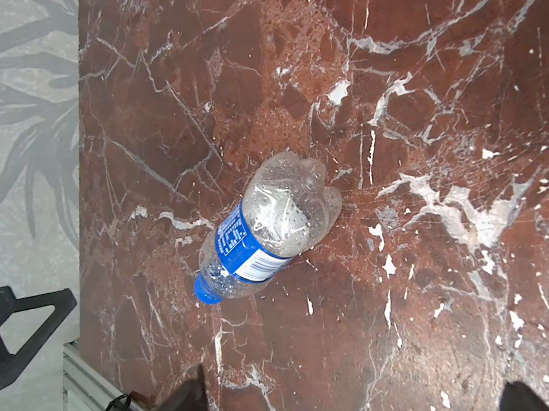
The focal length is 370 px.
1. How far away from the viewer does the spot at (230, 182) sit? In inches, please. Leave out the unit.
14.8
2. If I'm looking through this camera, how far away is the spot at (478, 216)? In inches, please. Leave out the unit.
7.8
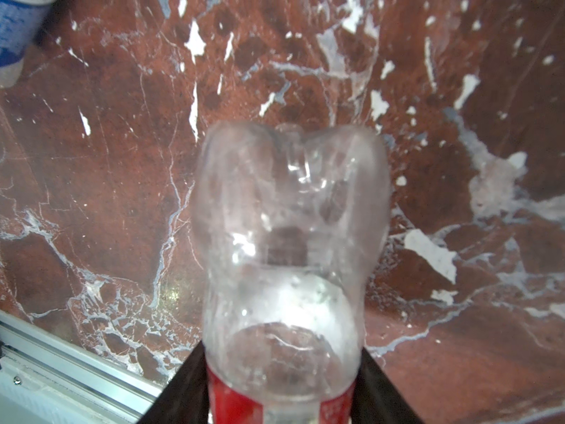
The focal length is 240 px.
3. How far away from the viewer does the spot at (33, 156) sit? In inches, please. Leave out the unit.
6.0
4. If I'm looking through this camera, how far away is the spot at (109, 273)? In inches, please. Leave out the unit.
6.5
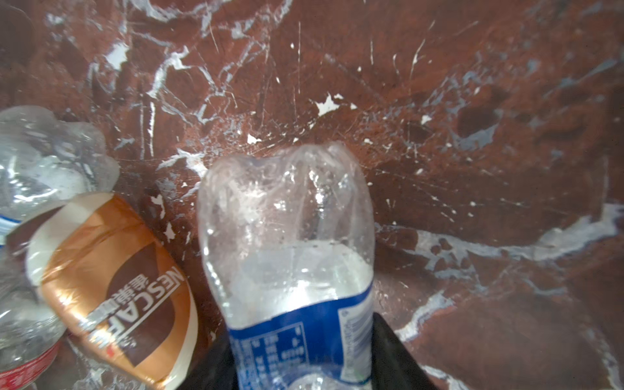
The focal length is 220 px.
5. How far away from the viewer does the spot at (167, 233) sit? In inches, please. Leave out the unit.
6.6
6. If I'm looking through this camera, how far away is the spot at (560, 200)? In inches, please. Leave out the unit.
4.0
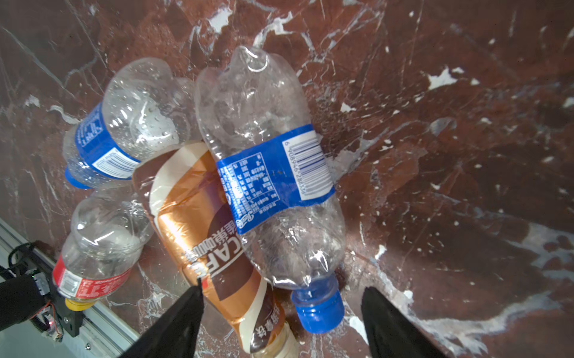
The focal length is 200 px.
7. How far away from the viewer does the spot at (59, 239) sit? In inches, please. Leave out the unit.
12.4
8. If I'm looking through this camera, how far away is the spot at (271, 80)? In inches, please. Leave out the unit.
4.2
